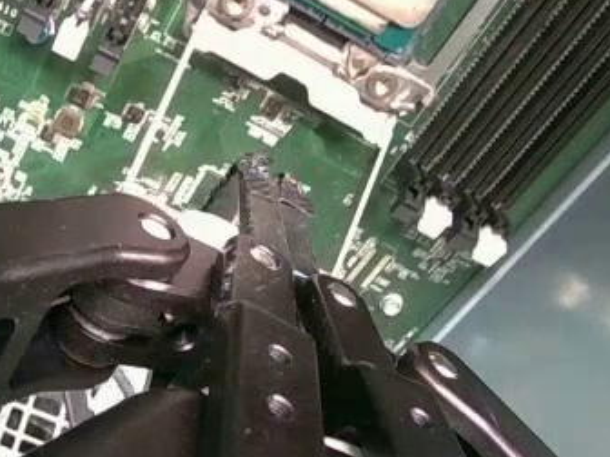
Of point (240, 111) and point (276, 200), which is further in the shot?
point (240, 111)

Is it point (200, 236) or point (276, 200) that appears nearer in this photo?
point (200, 236)

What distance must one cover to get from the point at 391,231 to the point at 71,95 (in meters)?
0.11

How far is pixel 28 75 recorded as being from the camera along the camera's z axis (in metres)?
0.20

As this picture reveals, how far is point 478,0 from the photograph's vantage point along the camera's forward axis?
0.652 ft

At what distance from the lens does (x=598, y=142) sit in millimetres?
227

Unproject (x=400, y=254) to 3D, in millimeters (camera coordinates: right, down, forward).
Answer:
(30, 9, 242)

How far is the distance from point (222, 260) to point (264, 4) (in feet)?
0.32

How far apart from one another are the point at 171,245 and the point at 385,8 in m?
0.11

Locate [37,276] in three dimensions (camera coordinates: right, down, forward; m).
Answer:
(-0.034, 0.006, 0.088)

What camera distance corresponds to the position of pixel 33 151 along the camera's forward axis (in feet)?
0.70

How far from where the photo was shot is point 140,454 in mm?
72

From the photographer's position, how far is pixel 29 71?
19.9 cm

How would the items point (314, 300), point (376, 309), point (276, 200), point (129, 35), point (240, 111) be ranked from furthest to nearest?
1. point (376, 309)
2. point (240, 111)
3. point (129, 35)
4. point (276, 200)
5. point (314, 300)

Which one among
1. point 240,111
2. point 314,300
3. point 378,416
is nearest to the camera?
point 378,416

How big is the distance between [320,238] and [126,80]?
80 mm

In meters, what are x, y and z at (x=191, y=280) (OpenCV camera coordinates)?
(-0.018, 0.008, 0.115)

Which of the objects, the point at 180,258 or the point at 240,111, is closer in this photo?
the point at 180,258

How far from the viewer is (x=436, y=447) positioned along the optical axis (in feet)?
0.30

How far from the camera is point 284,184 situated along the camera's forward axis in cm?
16.5

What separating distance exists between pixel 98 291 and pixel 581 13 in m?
0.16

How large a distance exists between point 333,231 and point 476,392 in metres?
0.12

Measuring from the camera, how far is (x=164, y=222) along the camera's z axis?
0.12 metres
